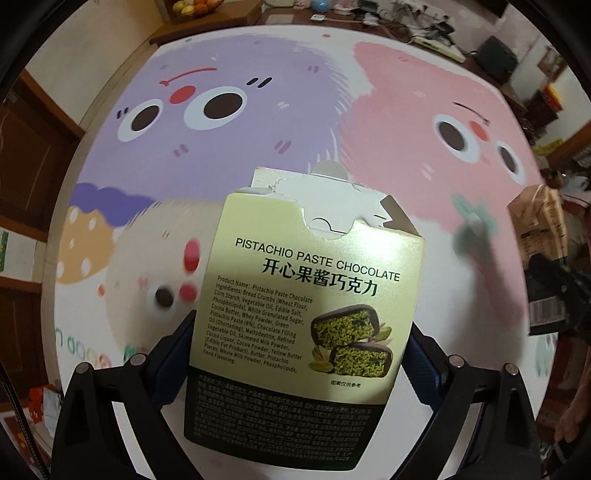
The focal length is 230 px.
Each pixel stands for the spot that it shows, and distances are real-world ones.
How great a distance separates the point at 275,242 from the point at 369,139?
0.498ft

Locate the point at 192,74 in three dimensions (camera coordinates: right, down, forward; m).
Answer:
(-0.130, -0.224, 0.204)

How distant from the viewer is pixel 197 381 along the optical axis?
7.5 cm

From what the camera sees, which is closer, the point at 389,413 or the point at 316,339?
the point at 316,339

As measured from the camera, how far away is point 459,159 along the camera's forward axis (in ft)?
0.577

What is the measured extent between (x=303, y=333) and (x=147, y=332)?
0.141 metres

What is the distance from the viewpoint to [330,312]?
0.080 meters

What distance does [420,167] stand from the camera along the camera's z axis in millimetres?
172

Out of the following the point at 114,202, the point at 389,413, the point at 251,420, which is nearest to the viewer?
the point at 251,420

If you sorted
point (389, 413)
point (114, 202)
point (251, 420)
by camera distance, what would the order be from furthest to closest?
point (114, 202) → point (389, 413) → point (251, 420)

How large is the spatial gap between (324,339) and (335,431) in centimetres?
4.3

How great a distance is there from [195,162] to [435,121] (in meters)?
0.250

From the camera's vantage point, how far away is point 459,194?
0.549 feet

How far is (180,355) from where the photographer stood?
0.075 m

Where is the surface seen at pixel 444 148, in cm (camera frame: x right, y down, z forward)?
(15.3, -10.3, 17.8)

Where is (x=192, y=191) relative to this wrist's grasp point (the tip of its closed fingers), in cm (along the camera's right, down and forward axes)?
(-8.2, -8.2, 3.7)

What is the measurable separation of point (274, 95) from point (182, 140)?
10.0 cm

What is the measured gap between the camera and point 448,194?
0.547 feet

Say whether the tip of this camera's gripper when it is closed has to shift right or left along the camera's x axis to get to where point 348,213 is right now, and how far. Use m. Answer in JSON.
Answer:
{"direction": "right", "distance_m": 0.022}

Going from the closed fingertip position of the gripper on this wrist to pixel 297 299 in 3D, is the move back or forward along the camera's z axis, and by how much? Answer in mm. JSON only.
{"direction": "back", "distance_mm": 50}

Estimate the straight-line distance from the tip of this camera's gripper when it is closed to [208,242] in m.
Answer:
0.079

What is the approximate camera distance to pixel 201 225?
6.36 inches

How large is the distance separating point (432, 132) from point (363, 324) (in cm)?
21.5

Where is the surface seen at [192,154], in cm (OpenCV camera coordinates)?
(-9.1, -8.4, 17.5)

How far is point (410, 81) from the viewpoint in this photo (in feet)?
0.661

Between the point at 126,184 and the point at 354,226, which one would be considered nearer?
the point at 354,226

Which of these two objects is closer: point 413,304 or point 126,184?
point 413,304
